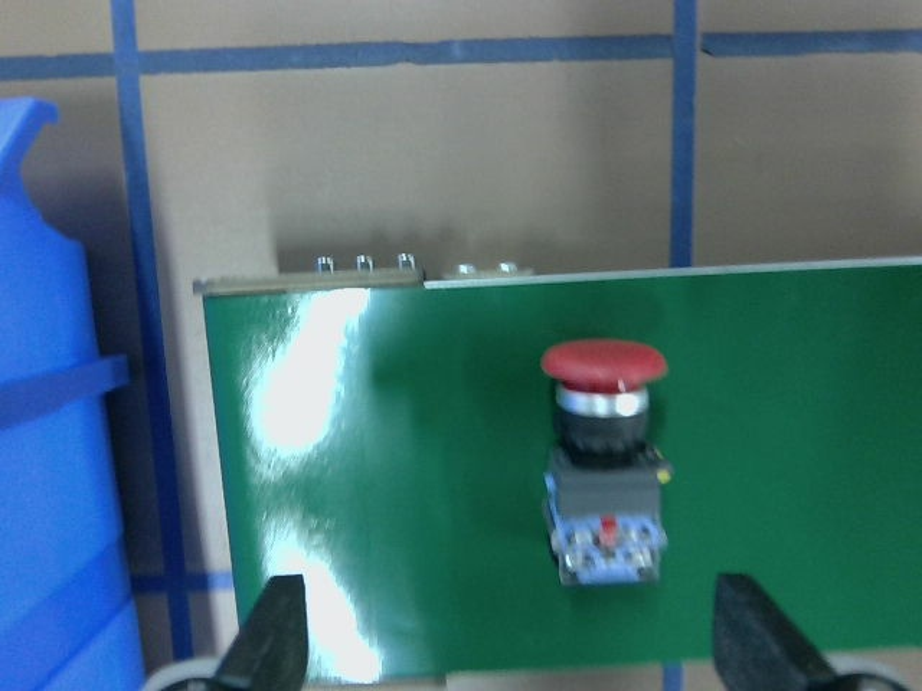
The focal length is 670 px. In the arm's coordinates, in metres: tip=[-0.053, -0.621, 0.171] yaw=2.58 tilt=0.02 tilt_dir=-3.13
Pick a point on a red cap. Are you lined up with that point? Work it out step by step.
Red cap: at (597, 366)
Where the gripper would land: (496, 481)
Error right in the image ≈ 0.034 m
Error up in the image ≈ 0.044 m
Image right, in the arm's axes = (cos(yaw), sin(yaw)) = (cos(2.58), sin(2.58)) = (-0.846, 0.533)
Image up, in the arm's axes = (-sin(yaw), cos(yaw)) = (-0.533, -0.846)
Move = error right × image right + error up × image up = 0.034 × (-0.846, 0.533) + 0.044 × (-0.533, -0.846) = (-0.052, -0.019) m
Target = tip + move = (-0.053, -0.621) + (-0.052, -0.019) = (-0.105, -0.640) m
Length of the move = √((-0.052)² + (-0.019)²) = 0.055 m
Lined up (within 0.02 m)? 0.055 ≥ 0.02, so no
